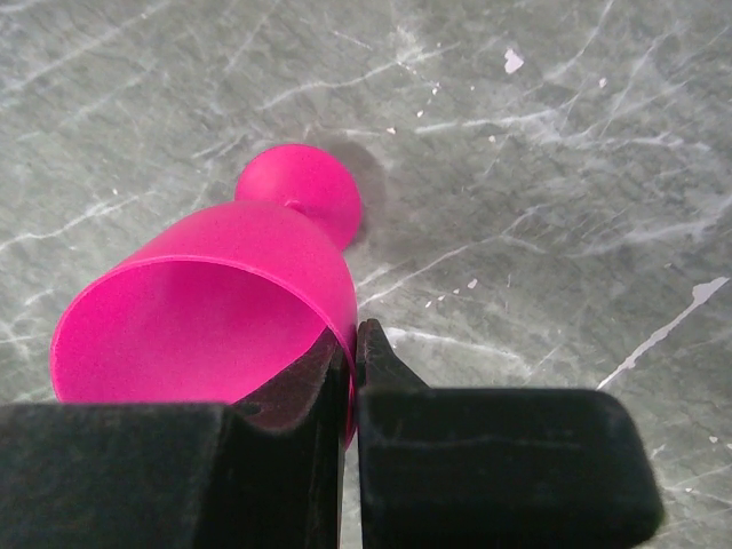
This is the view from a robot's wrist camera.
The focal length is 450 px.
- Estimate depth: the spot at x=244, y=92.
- 11.5 in
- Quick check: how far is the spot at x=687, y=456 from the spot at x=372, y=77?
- 12.0 in
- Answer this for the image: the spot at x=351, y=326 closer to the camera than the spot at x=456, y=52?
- yes
